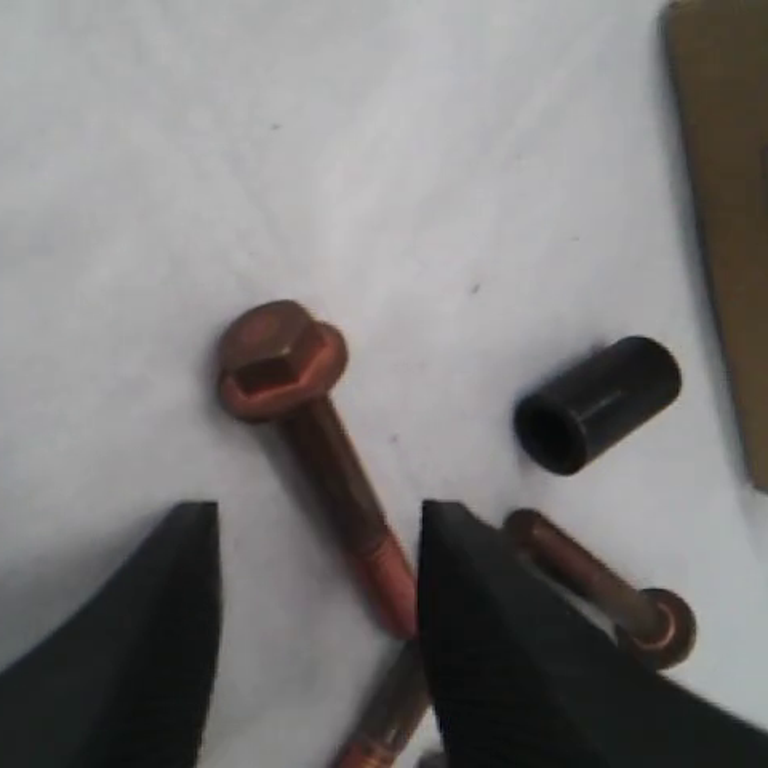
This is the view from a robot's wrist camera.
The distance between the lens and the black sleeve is 145 millimeters.
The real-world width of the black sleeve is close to 16 millimeters.
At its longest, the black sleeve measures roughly 36 millimeters.
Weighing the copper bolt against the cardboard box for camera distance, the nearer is the copper bolt.
